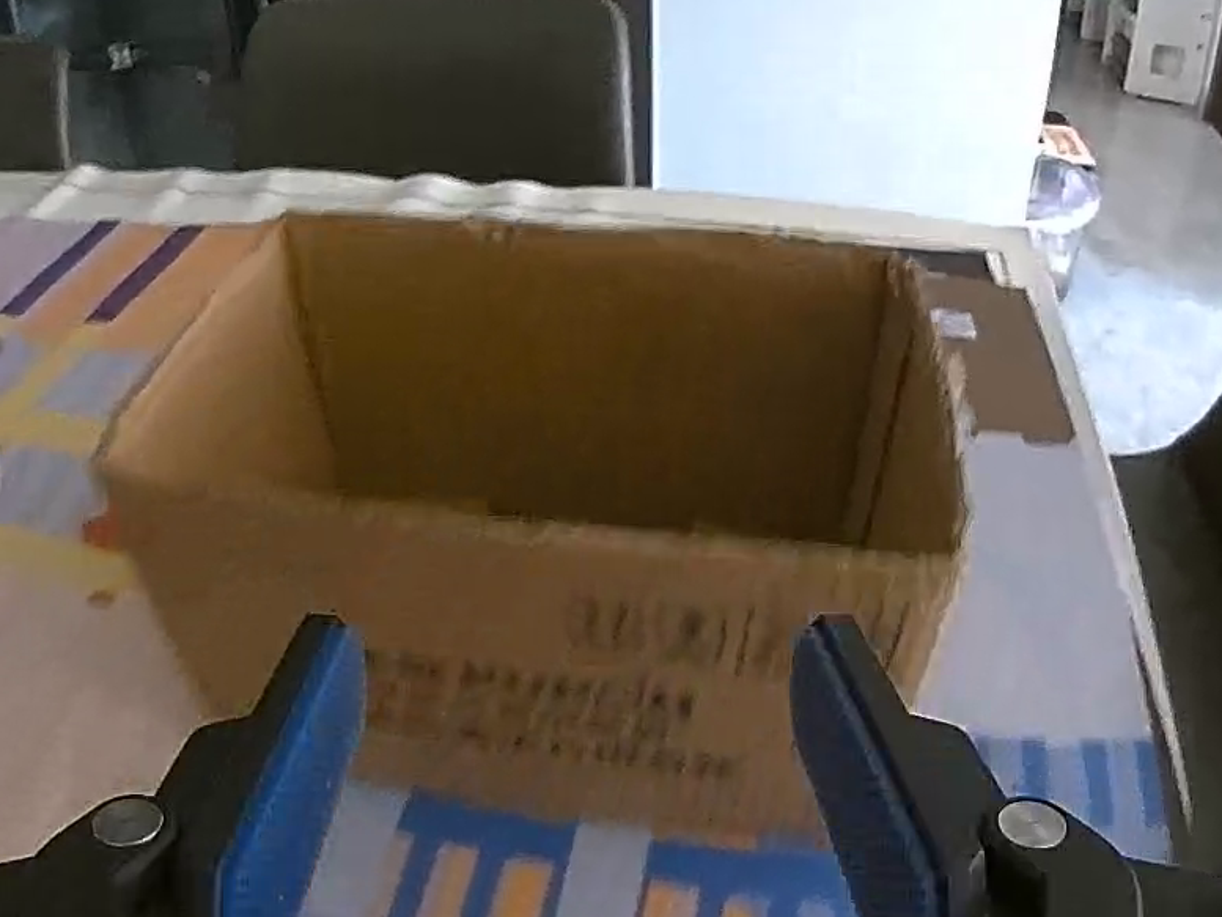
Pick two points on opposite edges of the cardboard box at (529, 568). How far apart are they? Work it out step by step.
True size ≈ 20.1 cm
Endpoints: (518, 807), (546, 227)
Size in pixels = √((546 - 518)² + (807 - 227)²) = 581 px
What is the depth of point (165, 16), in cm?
170.6
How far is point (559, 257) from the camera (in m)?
0.342
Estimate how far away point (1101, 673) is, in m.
0.343
